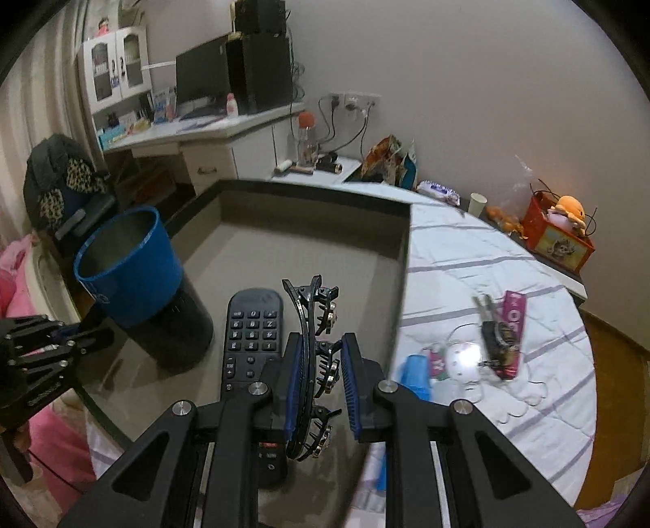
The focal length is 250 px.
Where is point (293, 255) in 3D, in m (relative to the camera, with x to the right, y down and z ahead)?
(-0.027, -0.023, 0.257)

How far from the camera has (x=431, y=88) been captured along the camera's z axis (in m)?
0.701

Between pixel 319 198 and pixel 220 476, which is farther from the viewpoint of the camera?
pixel 319 198

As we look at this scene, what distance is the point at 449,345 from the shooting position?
0.607 feet

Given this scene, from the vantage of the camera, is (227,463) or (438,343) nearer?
(227,463)

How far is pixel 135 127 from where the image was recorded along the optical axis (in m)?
1.163

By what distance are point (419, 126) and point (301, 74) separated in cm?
60.2

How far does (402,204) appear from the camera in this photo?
0.749 feet

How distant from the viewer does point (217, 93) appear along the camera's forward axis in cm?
93.7

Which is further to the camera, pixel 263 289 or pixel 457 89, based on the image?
pixel 457 89

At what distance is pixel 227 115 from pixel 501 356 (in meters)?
1.177

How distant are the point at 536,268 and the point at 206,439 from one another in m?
0.373

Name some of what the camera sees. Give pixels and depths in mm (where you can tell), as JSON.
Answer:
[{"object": "black toothed hair clip", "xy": [317, 358]}, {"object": "can", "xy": [137, 276], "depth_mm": 103}, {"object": "pink packet", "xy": [514, 309], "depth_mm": 188}, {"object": "remote", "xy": [247, 341], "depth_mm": 171}, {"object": "white toy", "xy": [461, 359], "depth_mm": 176}, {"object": "box", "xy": [308, 227], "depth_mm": 279}]

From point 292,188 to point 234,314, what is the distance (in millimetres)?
151

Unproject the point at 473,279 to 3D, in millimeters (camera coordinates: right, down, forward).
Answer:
(165, 1, 235)

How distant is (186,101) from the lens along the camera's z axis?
40.68 inches

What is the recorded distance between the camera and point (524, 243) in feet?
2.482

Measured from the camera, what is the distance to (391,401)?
0.069 meters
